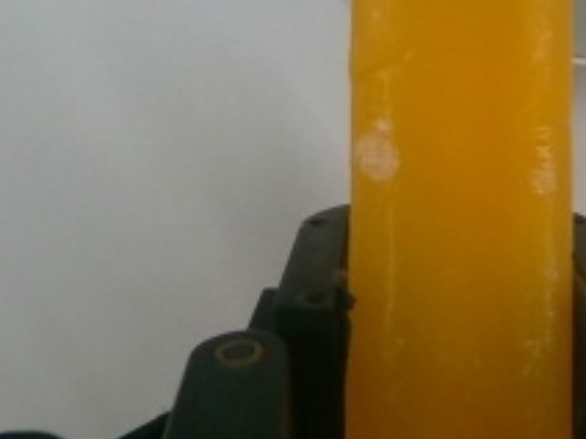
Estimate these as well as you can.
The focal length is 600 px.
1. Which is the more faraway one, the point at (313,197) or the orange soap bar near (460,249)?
point at (313,197)
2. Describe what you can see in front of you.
A glossy, yellow-orange, bar-like object stands upright on the right side of the view, with a few pale marks on its surface. Dark gripper parts are at its sides, and the background is a plain, pale grey surface.
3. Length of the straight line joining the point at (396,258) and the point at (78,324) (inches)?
7.1
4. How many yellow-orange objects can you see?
There is one yellow-orange object in view.
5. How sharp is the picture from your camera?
Somewhat soft and grainy.
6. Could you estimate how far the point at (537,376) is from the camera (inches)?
3.0
